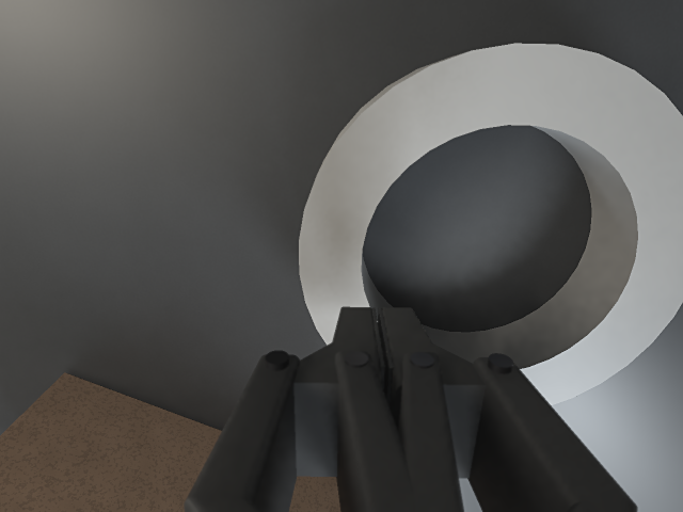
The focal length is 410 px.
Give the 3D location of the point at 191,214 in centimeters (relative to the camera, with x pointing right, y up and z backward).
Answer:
(-5.1, 1.4, -13.9)

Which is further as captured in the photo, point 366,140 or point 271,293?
point 271,293

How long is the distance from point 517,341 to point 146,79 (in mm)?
146

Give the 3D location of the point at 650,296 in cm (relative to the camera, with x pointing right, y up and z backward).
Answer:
(8.9, -1.1, -11.8)

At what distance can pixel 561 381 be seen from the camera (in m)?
0.131

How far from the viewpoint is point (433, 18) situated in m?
0.114

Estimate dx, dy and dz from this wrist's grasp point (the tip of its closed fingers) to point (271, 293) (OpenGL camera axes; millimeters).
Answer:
(-34, 10, -41)

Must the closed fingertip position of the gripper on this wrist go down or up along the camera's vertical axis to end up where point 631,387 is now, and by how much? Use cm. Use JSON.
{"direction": "down", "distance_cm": 2.7}

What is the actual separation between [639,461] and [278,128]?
0.199m

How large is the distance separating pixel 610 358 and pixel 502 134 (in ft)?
0.252

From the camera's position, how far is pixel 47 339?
16.2 cm

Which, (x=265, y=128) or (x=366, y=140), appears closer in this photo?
(x=366, y=140)

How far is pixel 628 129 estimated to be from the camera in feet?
0.331

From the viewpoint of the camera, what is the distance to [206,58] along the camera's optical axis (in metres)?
0.120

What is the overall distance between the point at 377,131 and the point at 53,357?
0.156 meters

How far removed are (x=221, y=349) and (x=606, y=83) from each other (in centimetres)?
14.8

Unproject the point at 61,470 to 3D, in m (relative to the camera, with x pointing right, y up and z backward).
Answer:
(-0.093, -0.071, -0.136)

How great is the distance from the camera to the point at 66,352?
0.164m

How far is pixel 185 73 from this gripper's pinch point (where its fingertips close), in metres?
0.097

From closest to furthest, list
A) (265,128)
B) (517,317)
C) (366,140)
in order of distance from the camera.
(366,140) < (265,128) < (517,317)

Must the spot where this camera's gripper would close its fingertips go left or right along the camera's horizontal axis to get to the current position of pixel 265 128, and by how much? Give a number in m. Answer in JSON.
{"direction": "left", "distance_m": 0.032}

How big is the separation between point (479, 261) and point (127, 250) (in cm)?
12.4

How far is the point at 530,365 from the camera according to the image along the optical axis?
129 millimetres

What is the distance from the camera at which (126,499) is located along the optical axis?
13.7 centimetres

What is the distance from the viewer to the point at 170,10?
0.380 feet

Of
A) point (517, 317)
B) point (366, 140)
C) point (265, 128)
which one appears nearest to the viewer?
point (366, 140)
